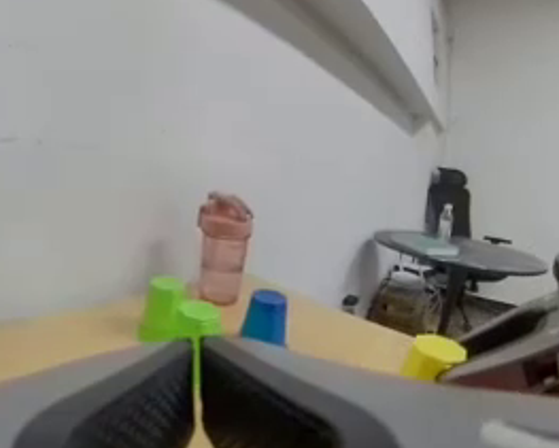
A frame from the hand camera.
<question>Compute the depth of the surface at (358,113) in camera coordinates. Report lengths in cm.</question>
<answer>130.6 centimeters.</answer>
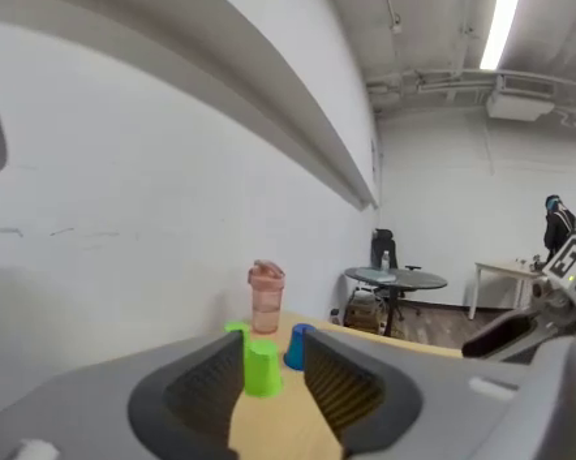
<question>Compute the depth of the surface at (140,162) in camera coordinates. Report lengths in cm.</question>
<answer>30.7 centimeters.</answer>
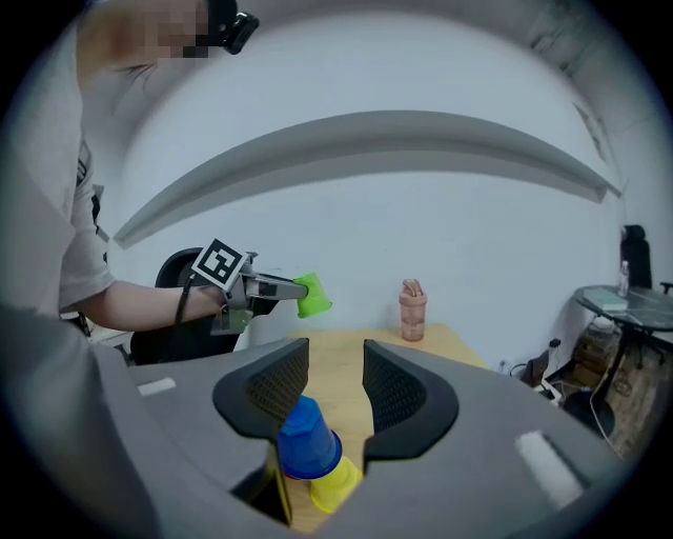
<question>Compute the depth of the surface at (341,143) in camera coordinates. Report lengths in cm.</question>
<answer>56.2 centimeters.</answer>
